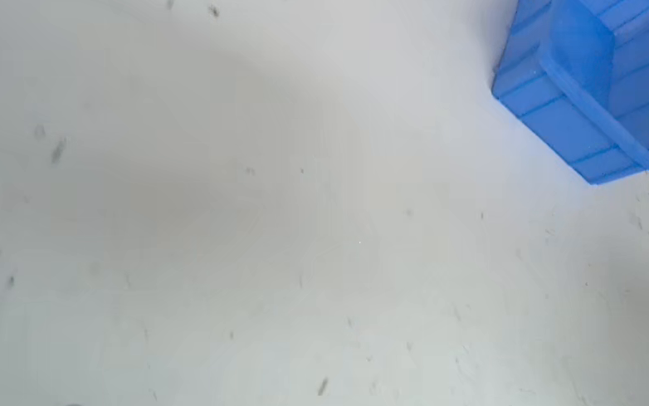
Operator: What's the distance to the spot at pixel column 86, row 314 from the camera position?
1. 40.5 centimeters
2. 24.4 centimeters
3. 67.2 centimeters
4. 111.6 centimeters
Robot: 2.
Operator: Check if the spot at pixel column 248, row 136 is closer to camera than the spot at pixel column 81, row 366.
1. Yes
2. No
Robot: 2.
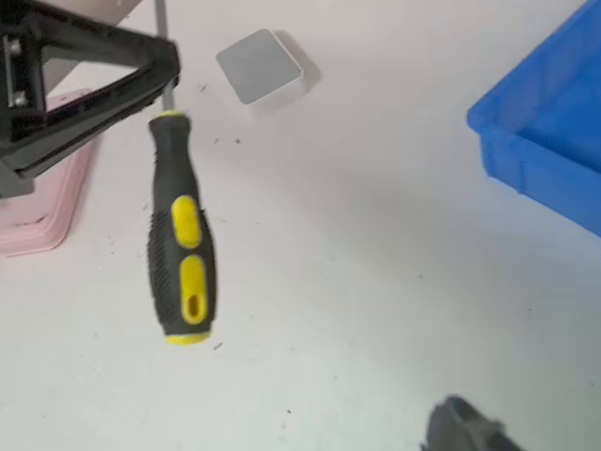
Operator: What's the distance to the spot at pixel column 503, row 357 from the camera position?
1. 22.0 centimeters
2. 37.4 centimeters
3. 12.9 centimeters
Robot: 2.
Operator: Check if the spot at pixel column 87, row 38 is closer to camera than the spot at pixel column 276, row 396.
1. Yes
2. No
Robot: 1.
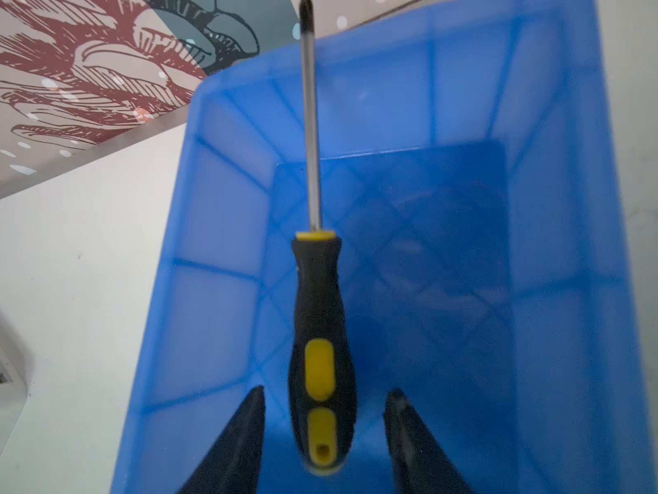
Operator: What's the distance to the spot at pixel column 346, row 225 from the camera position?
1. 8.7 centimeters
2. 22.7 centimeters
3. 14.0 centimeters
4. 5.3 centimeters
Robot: 3.
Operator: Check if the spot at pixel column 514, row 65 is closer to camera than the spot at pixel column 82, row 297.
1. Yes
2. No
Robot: 1.
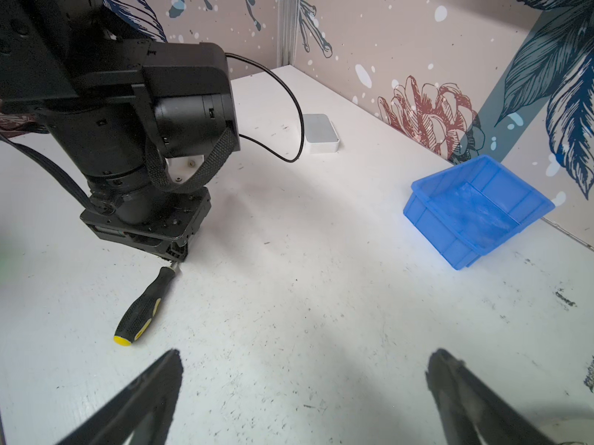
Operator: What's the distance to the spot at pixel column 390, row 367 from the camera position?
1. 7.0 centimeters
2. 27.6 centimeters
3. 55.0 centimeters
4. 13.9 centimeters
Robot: 2.
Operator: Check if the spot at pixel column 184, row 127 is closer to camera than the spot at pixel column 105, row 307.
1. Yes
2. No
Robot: 1.
